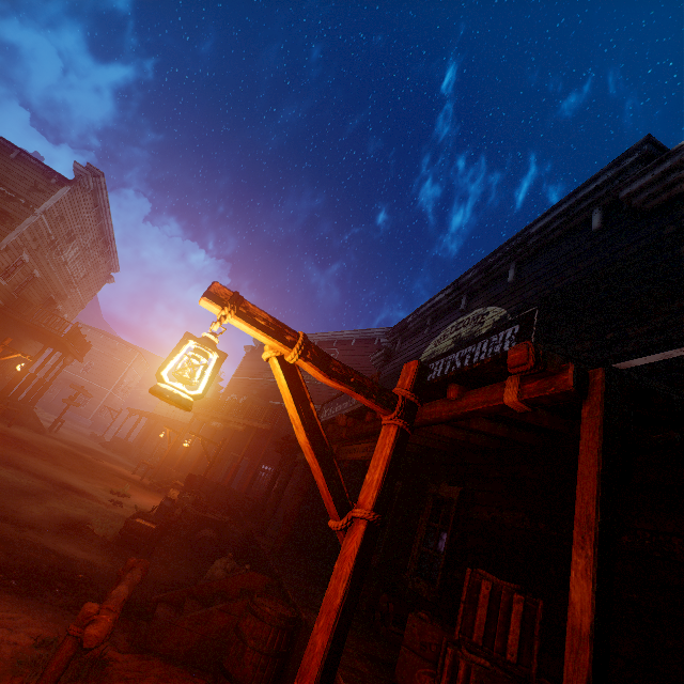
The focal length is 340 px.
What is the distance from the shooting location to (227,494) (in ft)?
42.5

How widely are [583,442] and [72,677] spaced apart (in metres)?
4.99

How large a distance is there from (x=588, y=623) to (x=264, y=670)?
3.64 m

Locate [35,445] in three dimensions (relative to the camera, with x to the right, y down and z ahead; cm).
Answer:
(-1346, 454, 1504)

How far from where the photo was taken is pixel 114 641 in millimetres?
4102

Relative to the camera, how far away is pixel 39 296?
20.6m

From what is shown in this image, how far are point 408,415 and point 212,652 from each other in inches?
173

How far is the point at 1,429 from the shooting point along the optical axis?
50.0 ft

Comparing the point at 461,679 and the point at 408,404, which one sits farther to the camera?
the point at 461,679

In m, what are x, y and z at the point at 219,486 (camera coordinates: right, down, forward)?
(-4.70, 5.56, 13.12)

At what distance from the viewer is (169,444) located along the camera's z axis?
70.2ft

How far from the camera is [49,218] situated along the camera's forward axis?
17141 mm

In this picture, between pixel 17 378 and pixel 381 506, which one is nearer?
pixel 381 506

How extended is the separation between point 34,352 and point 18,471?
2015 centimetres

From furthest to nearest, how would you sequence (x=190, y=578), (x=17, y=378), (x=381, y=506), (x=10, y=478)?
(x=17, y=378) → (x=10, y=478) → (x=190, y=578) → (x=381, y=506)

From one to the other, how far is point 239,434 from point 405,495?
19.2m

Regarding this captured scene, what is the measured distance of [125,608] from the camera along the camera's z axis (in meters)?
4.95

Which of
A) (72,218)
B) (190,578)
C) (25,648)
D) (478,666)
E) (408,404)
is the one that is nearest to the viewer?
(408,404)

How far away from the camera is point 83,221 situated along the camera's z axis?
66.3ft

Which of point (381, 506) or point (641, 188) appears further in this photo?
point (641, 188)

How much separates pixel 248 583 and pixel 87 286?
28521 mm

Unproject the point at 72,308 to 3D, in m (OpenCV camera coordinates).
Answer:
(-20.48, -2.55, 25.95)

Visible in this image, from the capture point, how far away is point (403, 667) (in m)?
3.48
